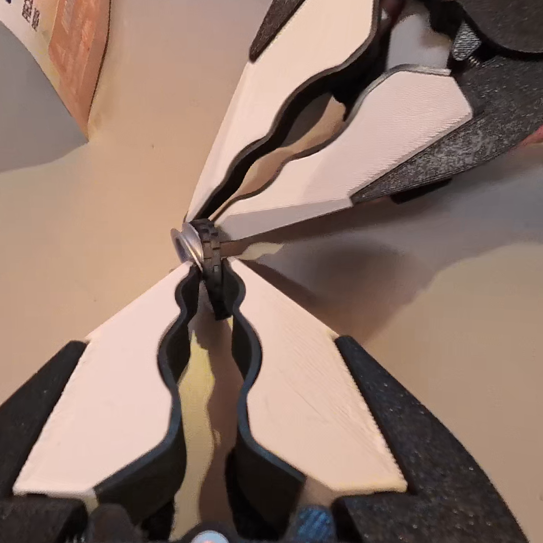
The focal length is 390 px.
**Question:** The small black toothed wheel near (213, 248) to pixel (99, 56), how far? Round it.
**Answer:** Roughly 0.16 meters

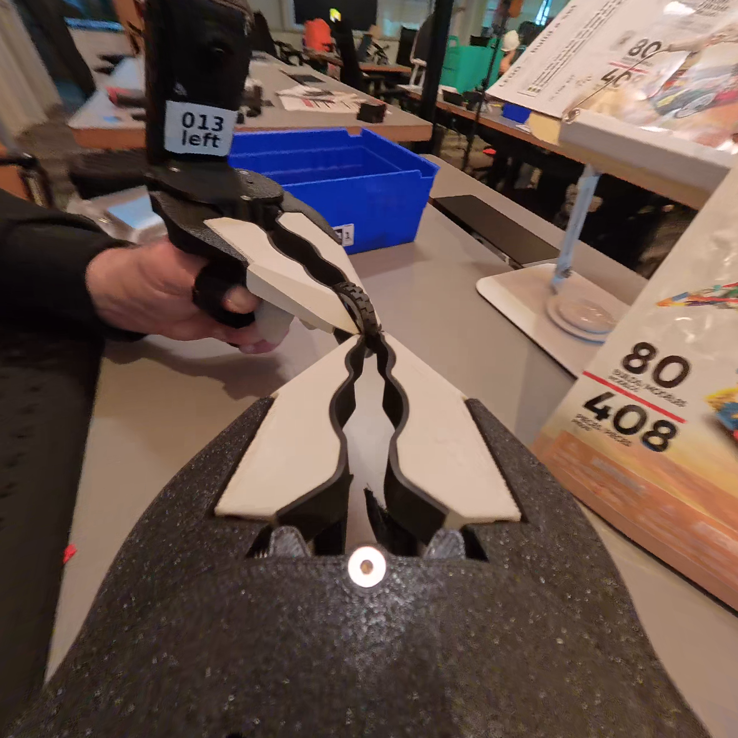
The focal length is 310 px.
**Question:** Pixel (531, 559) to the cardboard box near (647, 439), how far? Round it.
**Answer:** Roughly 0.20 meters

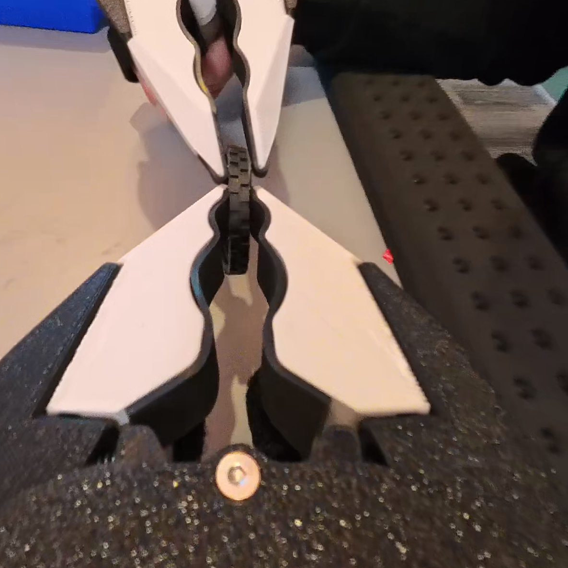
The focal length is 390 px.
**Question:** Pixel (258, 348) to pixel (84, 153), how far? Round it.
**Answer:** Roughly 0.17 meters

